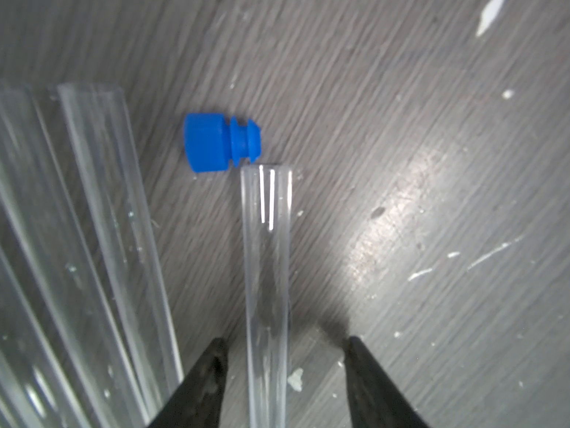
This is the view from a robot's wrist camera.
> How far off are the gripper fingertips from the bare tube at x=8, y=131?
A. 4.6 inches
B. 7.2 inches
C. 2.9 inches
A.
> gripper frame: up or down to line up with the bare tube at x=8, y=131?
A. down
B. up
B.
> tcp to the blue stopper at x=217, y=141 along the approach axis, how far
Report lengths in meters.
0.007 meters.
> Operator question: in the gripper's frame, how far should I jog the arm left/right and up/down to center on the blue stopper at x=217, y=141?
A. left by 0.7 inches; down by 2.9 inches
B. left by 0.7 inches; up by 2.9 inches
B.
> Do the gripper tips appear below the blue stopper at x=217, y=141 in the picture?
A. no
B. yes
B.
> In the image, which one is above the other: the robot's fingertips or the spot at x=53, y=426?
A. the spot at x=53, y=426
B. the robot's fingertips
B.
